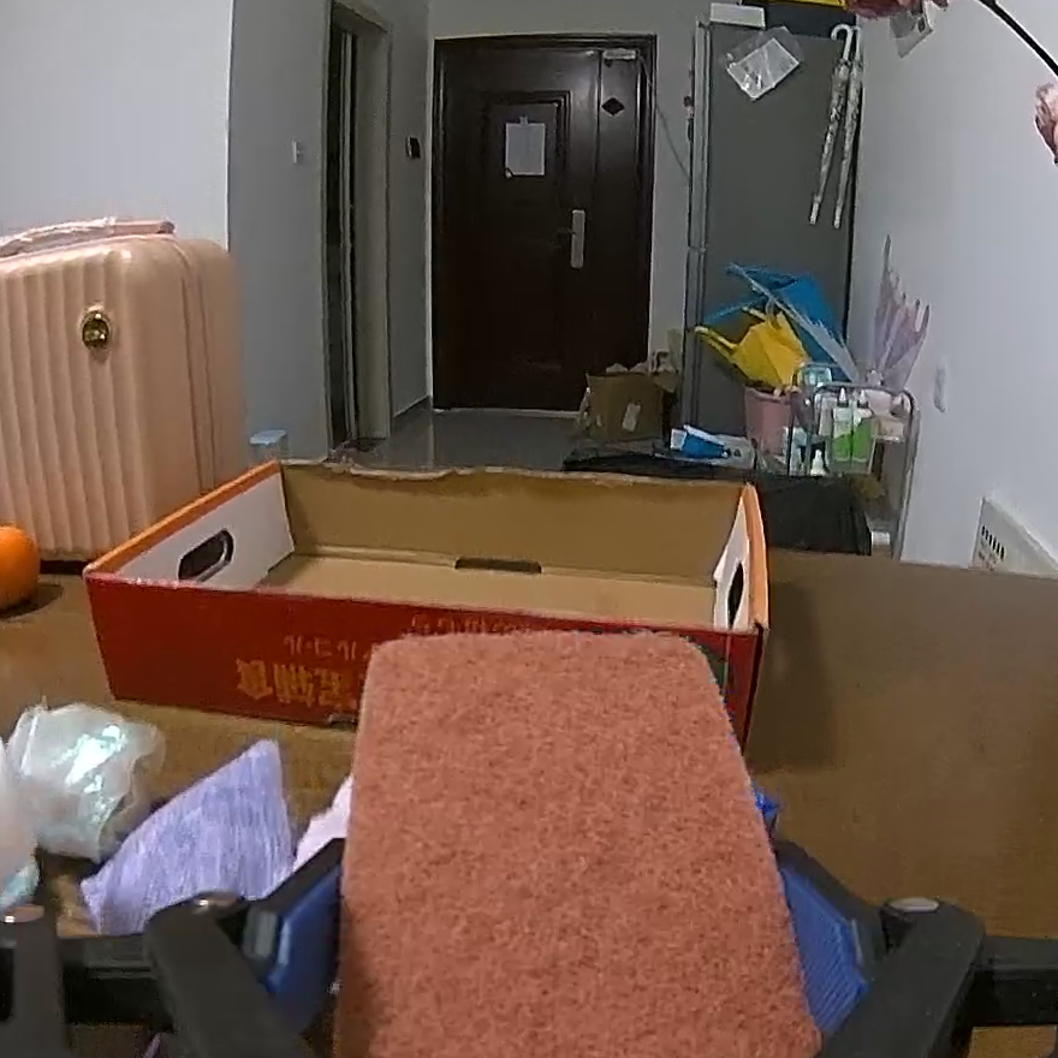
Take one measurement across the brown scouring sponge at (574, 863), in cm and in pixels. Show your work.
Actual span ≈ 6.3 cm
Edge pixels: (343, 875), (773, 854)
Span in the image = √((773 − 343)² + (875 − 854)²) = 431 px
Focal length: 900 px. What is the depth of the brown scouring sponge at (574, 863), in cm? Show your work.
Depth = focal length × actual span ÷ span in the image = 900 × 6.3 ÷ 431 = 13.2 cm
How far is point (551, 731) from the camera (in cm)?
14.7
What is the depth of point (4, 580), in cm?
51.3
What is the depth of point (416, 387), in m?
4.67
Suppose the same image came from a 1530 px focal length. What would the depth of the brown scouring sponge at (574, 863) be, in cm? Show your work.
Depth = focal length × actual span ÷ span in the image = 1530 × 6.3 ÷ 431 = 22.4 cm
